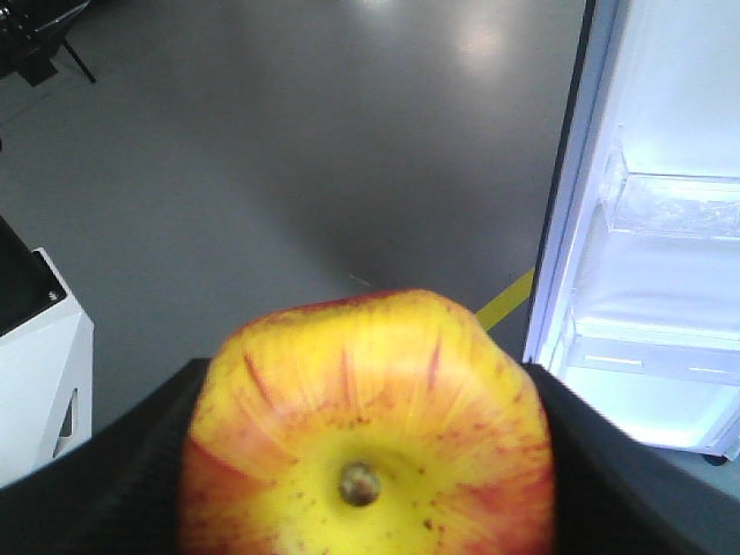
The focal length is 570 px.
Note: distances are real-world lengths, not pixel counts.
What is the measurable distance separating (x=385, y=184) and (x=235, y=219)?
467mm

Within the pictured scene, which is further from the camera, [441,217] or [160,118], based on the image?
[160,118]

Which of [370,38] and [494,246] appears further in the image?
[370,38]

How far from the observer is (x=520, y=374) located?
0.321 feet

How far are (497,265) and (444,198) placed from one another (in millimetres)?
300

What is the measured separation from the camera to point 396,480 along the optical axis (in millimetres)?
89

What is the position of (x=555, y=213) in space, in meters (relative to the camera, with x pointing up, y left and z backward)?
(0.055, -0.228, -0.705)

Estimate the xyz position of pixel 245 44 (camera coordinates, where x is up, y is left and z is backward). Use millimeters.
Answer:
(924, 538, -2483)

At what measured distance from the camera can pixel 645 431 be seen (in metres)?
1.05

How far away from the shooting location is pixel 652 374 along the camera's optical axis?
83.0 cm

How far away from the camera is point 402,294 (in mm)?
102

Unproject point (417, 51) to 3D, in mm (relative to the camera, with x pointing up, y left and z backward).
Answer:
(834, -192, -2316)

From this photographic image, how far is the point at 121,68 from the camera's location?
95.01 inches

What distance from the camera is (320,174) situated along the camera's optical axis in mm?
1826

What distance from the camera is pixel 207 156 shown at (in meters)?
1.94

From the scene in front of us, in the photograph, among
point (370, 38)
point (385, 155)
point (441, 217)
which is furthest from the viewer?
point (370, 38)

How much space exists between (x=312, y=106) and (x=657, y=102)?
1.65 metres

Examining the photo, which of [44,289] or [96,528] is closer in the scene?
[96,528]

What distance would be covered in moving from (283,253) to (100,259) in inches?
20.88

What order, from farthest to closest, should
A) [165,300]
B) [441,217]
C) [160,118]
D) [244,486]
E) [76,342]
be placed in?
[160,118], [441,217], [165,300], [76,342], [244,486]

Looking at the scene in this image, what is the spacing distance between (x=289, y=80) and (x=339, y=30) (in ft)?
1.42

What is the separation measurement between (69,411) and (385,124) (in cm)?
163.4

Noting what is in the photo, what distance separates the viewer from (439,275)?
149.3cm
